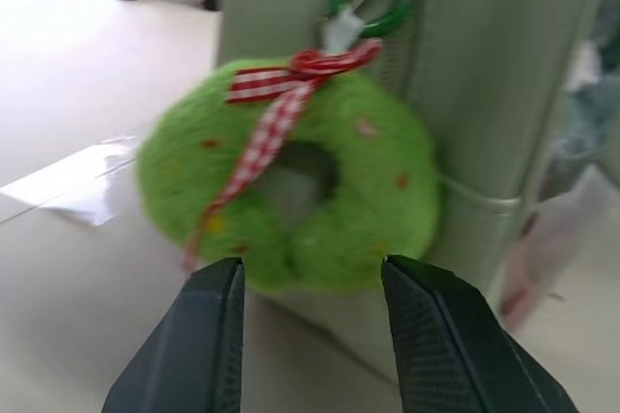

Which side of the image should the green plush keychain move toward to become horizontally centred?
right
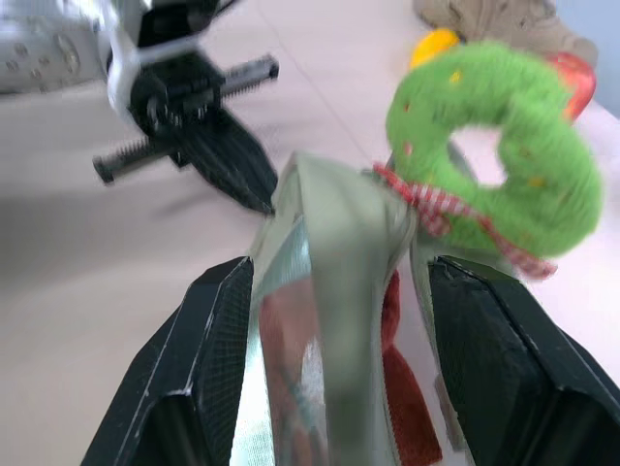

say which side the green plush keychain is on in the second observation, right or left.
right
